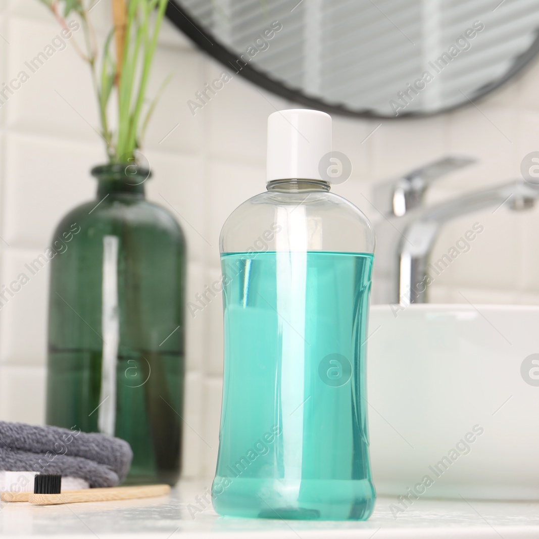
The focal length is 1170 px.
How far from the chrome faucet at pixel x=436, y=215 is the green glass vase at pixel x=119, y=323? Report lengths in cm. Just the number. 26.4
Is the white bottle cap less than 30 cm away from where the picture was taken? No.
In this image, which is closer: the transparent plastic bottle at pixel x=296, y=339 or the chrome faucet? transparent plastic bottle
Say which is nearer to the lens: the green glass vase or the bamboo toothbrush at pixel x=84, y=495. bamboo toothbrush
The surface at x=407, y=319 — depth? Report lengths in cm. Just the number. 72.8
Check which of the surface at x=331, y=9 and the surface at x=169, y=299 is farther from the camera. surface at x=331, y=9
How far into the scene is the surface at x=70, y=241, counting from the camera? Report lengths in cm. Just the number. 81.9
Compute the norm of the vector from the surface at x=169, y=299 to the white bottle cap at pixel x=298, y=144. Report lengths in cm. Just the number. 25.2
